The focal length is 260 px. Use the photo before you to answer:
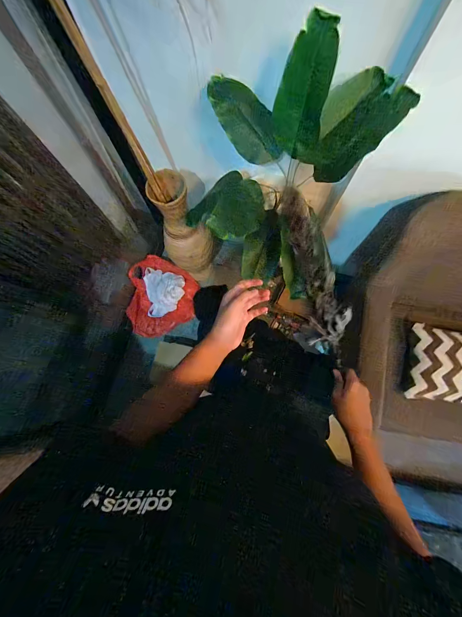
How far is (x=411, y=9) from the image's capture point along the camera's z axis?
22.07 inches

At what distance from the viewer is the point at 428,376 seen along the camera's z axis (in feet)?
2.959

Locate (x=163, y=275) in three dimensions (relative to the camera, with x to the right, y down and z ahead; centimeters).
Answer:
(-39.4, -18.9, 153.8)

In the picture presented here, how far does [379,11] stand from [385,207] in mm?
410

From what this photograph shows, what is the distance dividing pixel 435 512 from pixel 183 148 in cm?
166.6

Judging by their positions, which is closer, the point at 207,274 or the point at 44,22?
the point at 44,22

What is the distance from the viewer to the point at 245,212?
2.638 feet

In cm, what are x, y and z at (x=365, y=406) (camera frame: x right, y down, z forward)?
(27.4, 20.0, 50.4)

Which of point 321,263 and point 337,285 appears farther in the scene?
point 337,285

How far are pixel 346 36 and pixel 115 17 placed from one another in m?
0.592

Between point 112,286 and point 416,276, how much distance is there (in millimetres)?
1523

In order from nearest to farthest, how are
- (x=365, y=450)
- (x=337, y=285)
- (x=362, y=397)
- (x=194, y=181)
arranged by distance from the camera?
1. (x=365, y=450)
2. (x=362, y=397)
3. (x=337, y=285)
4. (x=194, y=181)

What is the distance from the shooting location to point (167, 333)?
4.984 ft

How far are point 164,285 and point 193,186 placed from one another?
559 mm

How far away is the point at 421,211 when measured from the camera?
2.230ft

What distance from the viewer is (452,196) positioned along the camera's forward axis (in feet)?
2.018

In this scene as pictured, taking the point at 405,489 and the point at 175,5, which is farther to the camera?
the point at 405,489

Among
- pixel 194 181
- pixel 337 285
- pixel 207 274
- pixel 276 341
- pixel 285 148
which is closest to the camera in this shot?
pixel 276 341

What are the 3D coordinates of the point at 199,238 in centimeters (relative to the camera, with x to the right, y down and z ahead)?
(-14.5, -31.9, 121.8)

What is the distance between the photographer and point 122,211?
144.2cm

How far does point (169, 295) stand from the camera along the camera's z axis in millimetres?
1507

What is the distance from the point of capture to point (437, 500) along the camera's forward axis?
0.855 metres

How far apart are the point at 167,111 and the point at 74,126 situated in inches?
15.24
